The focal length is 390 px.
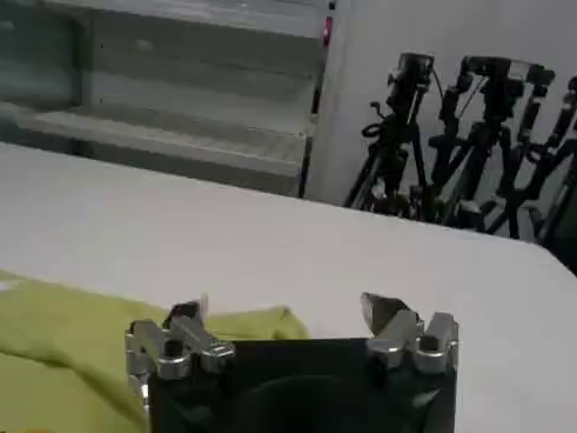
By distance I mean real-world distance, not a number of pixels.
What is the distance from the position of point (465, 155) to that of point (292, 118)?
590 mm

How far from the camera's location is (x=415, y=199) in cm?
118.6

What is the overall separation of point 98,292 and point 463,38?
1477mm

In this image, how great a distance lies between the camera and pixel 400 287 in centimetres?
43.7

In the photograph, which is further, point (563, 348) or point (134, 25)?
point (134, 25)

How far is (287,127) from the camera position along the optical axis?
1412 millimetres

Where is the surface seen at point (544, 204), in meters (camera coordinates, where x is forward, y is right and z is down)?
(1.366, 0.892, -0.043)

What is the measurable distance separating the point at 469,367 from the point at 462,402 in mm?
46

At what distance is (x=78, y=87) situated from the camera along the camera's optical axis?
1.438 metres

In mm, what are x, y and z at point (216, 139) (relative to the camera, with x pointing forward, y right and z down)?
(1237, -229, -244)

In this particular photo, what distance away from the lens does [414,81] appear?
101.9 cm

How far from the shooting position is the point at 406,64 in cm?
105.5

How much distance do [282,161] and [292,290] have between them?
0.712 meters

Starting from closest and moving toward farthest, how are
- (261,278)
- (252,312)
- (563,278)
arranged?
1. (252,312)
2. (261,278)
3. (563,278)

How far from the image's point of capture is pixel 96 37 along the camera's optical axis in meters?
1.400

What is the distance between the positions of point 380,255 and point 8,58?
1.241 meters

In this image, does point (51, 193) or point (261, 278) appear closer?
point (261, 278)

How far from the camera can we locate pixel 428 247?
0.548 metres

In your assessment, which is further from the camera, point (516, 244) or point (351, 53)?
point (351, 53)

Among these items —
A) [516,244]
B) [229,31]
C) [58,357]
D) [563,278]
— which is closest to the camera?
[58,357]

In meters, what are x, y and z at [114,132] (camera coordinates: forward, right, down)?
(1.139, -0.515, -0.248)

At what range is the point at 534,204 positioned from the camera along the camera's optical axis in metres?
1.343

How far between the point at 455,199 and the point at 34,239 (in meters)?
1.091
